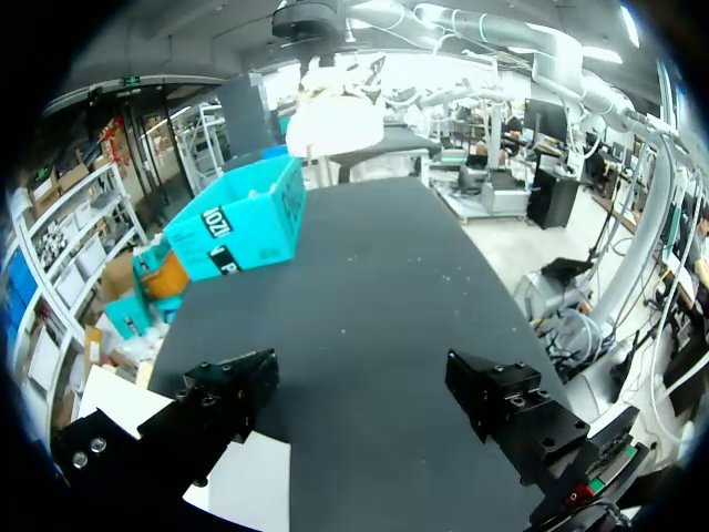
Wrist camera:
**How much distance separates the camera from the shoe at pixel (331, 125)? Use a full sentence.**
The distance between the lens and the shoe at pixel (331, 125) is 16.7 cm.

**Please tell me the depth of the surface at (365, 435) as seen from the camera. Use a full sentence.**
Judging by eye, the surface at (365, 435) is 22.3 cm from the camera.

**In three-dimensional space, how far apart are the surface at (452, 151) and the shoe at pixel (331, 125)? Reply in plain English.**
Straight-line distance, the surface at (452, 151) to the shoe at pixel (331, 125): 336.9 cm.

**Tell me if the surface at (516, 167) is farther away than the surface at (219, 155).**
no

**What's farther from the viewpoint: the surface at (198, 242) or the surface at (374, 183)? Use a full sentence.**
Of the pair the surface at (198, 242) and the surface at (374, 183), the one farther out is the surface at (374, 183).

